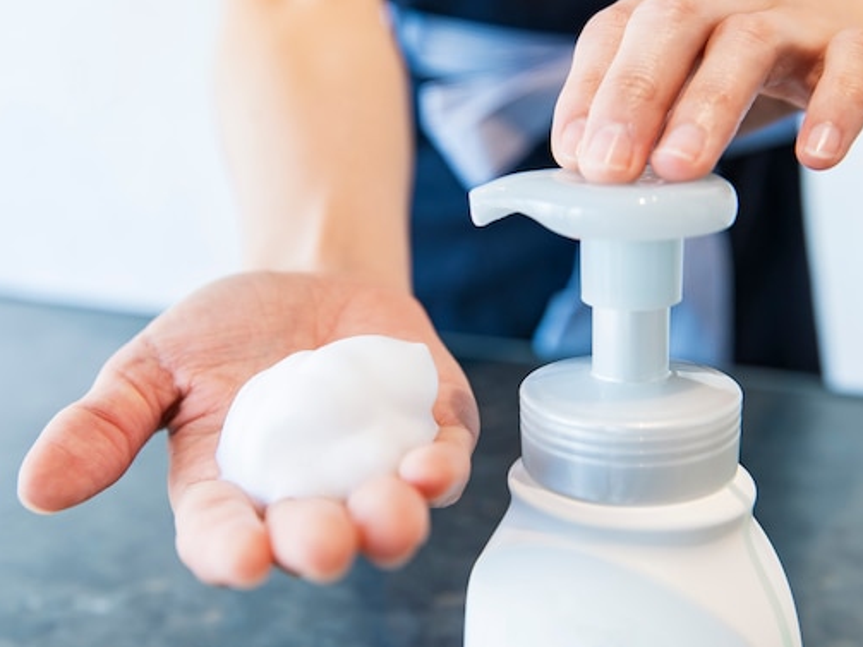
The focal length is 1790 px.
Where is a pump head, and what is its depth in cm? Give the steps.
Pixel: (628, 359)
Edge pixels: (608, 187), (642, 503)
Size in pixels = √((642 - 608)² + (503 - 187)²) = 318 px
True size ≈ 9.3 cm
Distance = focal length × true size / size in pixels = 1790 × 9.3 / 318 = 52.3 cm
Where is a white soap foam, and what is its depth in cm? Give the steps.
Pixel: (330, 419)
Edge pixels: (218, 467), (436, 371)
Size in pixels = √((436 - 218)² + (467 - 371)²) = 238 px
True size ≈ 7.4 cm
Distance = focal length × true size / size in pixels = 1790 × 7.4 / 238 = 55.7 cm
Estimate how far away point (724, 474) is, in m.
0.536
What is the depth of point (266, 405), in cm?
55.8
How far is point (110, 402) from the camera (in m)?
0.588
